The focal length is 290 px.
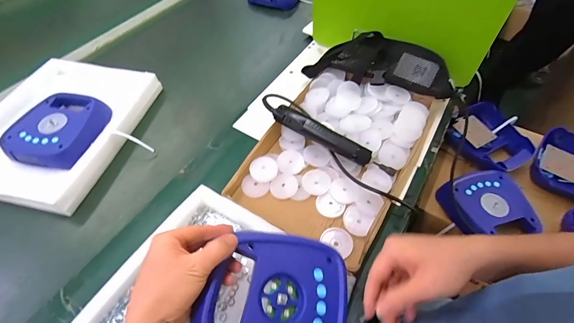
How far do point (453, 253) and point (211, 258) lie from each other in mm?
261

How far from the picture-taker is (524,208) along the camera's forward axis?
1.929 ft

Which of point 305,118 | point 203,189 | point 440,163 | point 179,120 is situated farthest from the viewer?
point 440,163

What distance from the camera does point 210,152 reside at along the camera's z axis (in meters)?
0.591

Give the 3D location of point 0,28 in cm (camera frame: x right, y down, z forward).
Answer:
(-99.6, -46.3, 101.9)

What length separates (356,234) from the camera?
1.562 feet

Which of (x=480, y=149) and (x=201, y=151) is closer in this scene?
(x=201, y=151)

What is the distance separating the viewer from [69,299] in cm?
43.1

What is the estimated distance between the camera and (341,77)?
0.647 meters

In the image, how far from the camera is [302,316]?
0.335 meters

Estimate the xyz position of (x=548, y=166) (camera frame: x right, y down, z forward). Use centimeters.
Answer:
(59.7, 1.2, 66.8)

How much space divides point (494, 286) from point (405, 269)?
8.7 cm

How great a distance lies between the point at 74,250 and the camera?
0.495 meters

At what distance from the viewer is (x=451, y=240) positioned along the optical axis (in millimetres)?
330

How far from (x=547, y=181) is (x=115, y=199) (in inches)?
36.06

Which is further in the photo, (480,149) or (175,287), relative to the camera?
(480,149)

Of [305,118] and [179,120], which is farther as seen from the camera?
[179,120]

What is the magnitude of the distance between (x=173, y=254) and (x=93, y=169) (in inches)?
13.75

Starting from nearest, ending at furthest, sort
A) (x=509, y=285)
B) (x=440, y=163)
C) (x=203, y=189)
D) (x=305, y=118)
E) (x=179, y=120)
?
(x=509, y=285)
(x=203, y=189)
(x=305, y=118)
(x=179, y=120)
(x=440, y=163)

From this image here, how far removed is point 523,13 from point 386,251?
1.851 m

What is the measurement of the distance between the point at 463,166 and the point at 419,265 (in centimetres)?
47.8

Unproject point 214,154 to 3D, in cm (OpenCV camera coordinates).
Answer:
(-14.5, -1.4, 59.0)

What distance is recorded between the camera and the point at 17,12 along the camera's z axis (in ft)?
3.423
